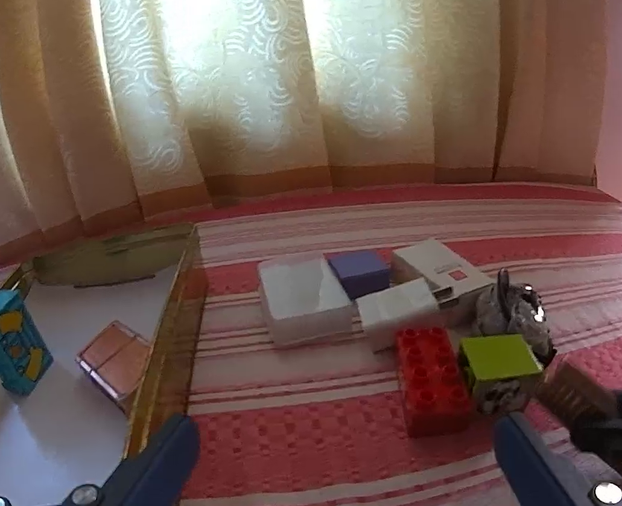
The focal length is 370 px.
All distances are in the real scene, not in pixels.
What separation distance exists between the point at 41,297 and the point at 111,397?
0.19 m

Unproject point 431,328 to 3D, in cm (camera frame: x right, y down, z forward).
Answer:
(6.8, 4.2, 19.9)

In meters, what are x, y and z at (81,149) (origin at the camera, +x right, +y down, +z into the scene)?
(-0.289, -0.141, 0.388)

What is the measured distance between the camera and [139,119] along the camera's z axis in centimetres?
38.5

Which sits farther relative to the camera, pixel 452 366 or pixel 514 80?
pixel 514 80

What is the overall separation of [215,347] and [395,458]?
137mm

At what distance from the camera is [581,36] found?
39.5 centimetres

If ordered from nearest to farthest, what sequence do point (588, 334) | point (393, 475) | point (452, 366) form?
point (393, 475) → point (452, 366) → point (588, 334)

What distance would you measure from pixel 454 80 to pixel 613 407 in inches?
18.17

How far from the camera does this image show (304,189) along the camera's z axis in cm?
48.3

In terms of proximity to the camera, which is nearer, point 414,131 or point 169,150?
point 169,150

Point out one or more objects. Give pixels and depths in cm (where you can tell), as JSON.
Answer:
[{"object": "gold-rimmed tray", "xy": [163, 383], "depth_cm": 15.9}, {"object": "striped pink bedcover", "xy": [326, 503], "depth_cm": 13.1}, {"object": "green cube", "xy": [498, 357], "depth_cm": 16.2}, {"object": "teal box", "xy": [11, 343]}, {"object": "clear pink case", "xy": [112, 361]}, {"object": "purple box", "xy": [359, 271], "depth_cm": 26.9}]

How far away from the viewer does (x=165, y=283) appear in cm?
30.0

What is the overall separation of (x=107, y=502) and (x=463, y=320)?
0.750 ft

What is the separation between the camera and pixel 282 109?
419 millimetres

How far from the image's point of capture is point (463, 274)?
0.24 meters

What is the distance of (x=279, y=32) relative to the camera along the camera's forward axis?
0.37m

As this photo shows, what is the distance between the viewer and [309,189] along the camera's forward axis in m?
0.48
